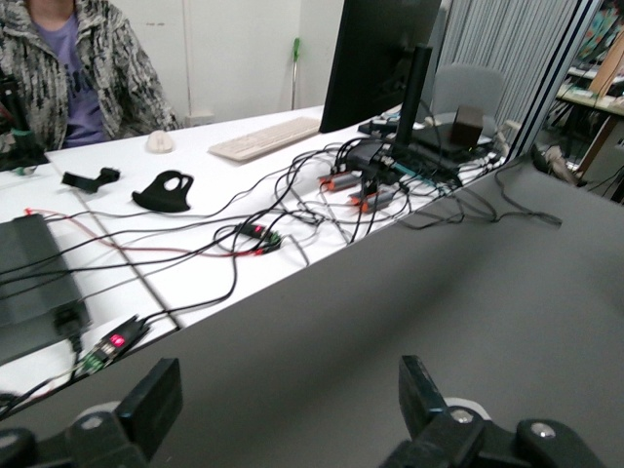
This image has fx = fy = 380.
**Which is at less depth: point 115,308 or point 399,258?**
Point 115,308.

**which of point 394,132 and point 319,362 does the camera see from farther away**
Point 394,132.

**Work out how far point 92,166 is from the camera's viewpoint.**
Around 89.4 cm.

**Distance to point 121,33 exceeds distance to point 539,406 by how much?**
Around 76.5 cm.

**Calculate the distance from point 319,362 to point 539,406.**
Around 30.5 cm.

